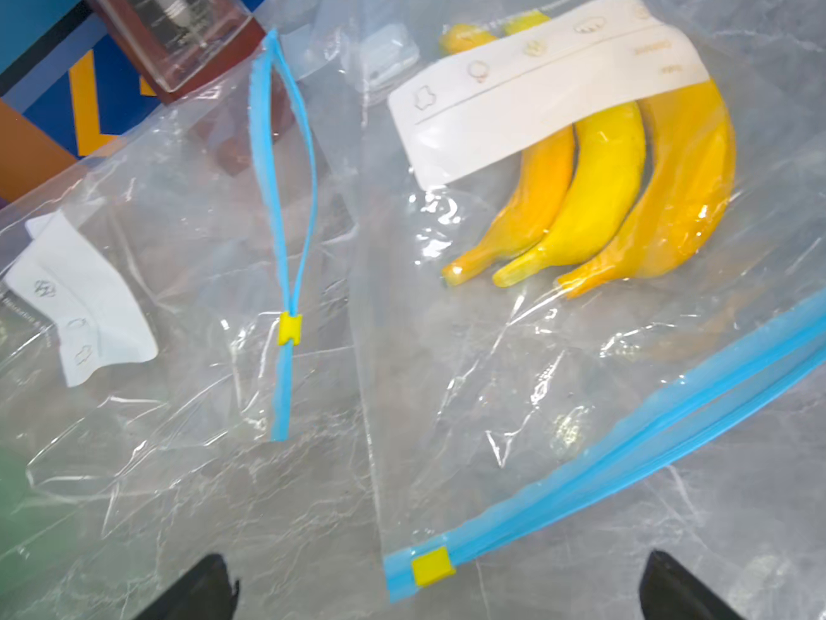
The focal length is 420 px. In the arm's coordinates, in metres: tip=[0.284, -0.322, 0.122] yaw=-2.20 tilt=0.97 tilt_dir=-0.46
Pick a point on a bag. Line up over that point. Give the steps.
Bag: pixel (60, 364)
Where the gripper would land: (497, 571)
Offset right in the image ≈ -0.249 m
Offset up in the image ≈ 0.104 m
Image right, in the arm's axes = (cos(yaw), sin(yaw)) = (cos(-2.20), sin(-2.20)) = (-0.589, -0.808)
Image up, in the arm's axes = (-sin(yaw), cos(yaw)) = (0.808, -0.589)
Move = offset right × image right + offset up × image up = -0.249 × (-0.589, -0.808) + 0.104 × (0.808, -0.589) = (0.231, 0.140) m
Goal = tip + move = (0.284, -0.322) + (0.231, 0.140) = (0.515, -0.182) m
Distance to move = √(0.231² + 0.140²) = 0.270 m
Lined up before the move (within 0.02 m)? 0.270 ≥ 0.02, so no
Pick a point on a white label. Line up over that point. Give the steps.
White label: pixel (498, 95)
Where the gripper would land: (497, 571)
Offset right in the image ≈ 0.024 m
Offset up in the image ≈ 0.174 m
Image right, in the arm's axes = (cos(yaw), sin(yaw)) = (cos(-2.20), sin(-2.20)) = (-0.589, -0.808)
Image up, in the arm's axes = (-sin(yaw), cos(yaw)) = (0.808, -0.589)
Move = offset right × image right + offset up × image up = 0.024 × (-0.589, -0.808) + 0.174 × (0.808, -0.589) = (0.126, -0.122) m
Goal = tip + move = (0.284, -0.322) + (0.126, -0.122) = (0.410, -0.444) m
Distance to move = √(0.126² + (-0.122)²) = 0.175 m
Lined up before the move (within 0.02 m)? 0.175 ≥ 0.02, so no
